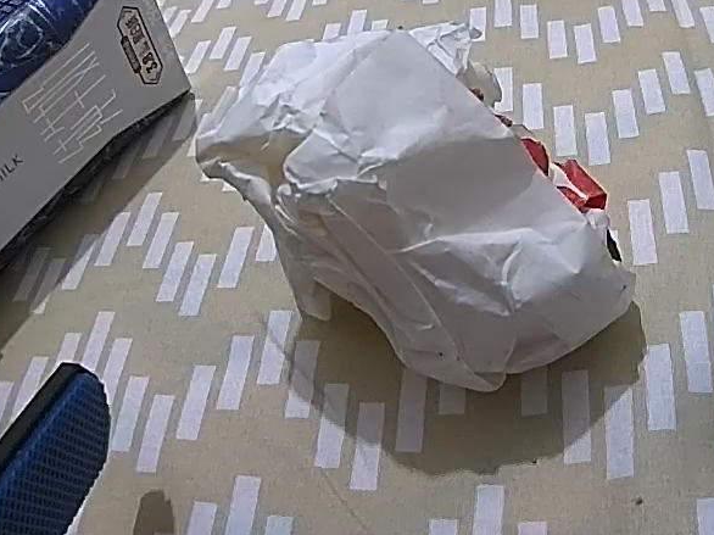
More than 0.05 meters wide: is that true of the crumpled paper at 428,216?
Yes.
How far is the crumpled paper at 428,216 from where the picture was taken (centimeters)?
10.4
